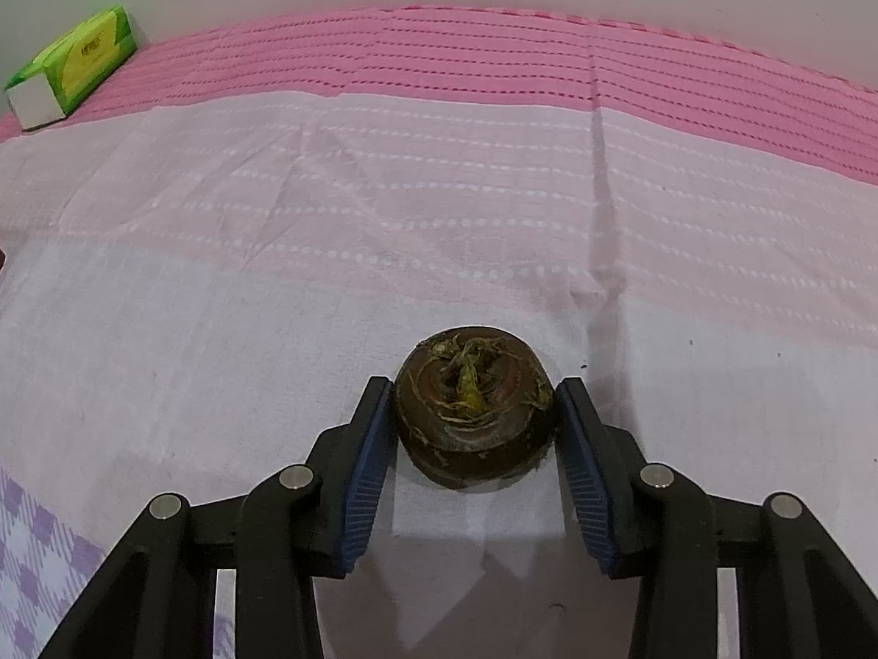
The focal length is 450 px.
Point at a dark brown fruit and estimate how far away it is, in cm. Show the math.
Pixel: (474, 395)
Edges: (396, 421), (551, 386)
Size in pixels = √((551 − 396)² + (421 − 386)²) = 159 px
Physical size ≈ 3.8 cm
Depth = focal length × physical size / size in pixels = 450 × 3.8 / 159 = 10.8 cm
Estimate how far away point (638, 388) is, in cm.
11.6
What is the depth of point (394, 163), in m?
0.183
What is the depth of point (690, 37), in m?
0.282
